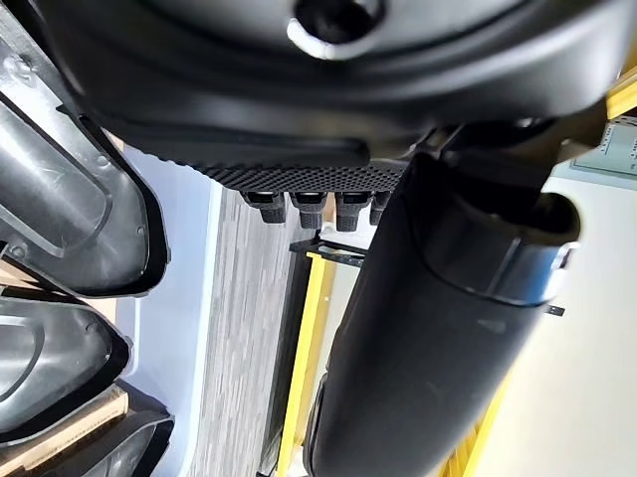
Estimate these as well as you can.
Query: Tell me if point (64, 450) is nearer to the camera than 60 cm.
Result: Yes.
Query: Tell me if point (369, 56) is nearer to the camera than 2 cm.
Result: No.
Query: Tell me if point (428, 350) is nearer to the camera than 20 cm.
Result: Yes.
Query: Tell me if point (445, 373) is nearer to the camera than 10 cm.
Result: Yes.
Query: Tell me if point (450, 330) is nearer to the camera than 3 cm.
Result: No.
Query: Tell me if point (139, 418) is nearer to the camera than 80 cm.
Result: Yes.
